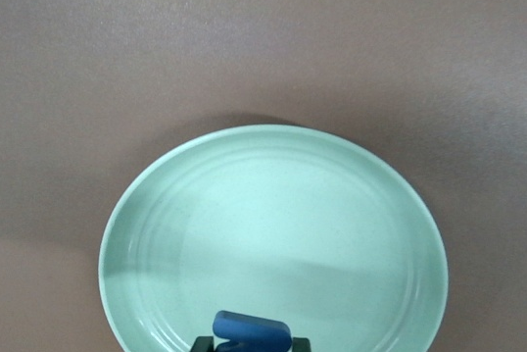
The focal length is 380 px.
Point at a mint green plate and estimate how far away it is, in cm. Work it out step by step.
Location: (273, 222)
Endpoints: (104, 236), (447, 278)
Span in pixels = √((447 - 104)² + (278 - 236)²) = 346 px
Actual span ≈ 19.0 cm
Depth = focal length · actual span / span in pixels = 380 · 19.0 / 346 = 20.9 cm
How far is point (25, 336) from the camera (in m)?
0.27
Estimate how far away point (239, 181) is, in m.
0.22
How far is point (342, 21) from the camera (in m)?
0.19
